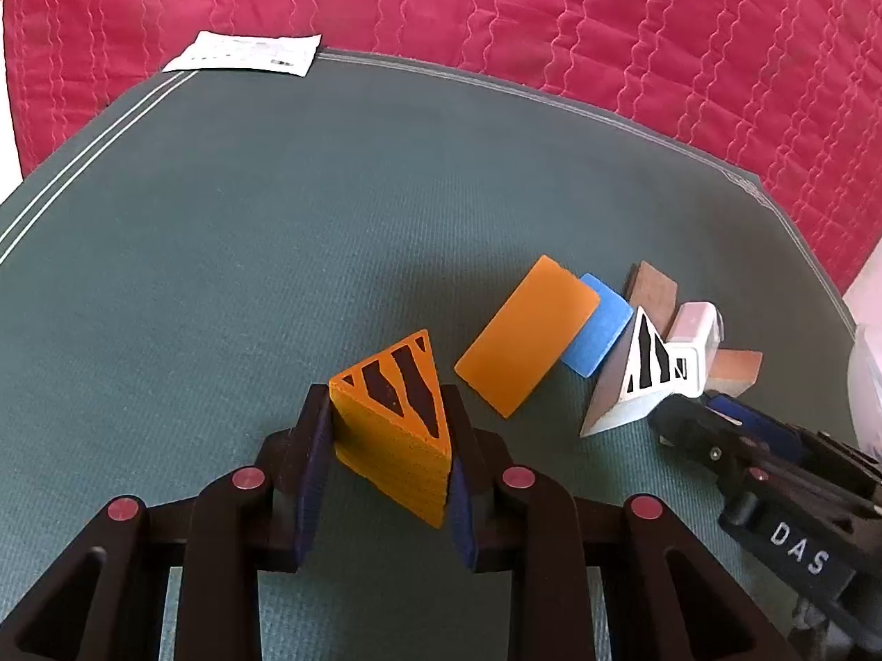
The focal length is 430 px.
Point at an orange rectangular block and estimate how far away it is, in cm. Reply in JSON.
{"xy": [533, 328], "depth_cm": 15.5}
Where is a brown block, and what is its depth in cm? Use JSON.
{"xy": [734, 368], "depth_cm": 16.3}
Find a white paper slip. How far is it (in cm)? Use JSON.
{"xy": [213, 51], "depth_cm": 36.9}
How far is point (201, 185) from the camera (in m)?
0.22
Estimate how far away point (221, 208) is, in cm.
21.2
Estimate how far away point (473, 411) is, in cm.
15.3
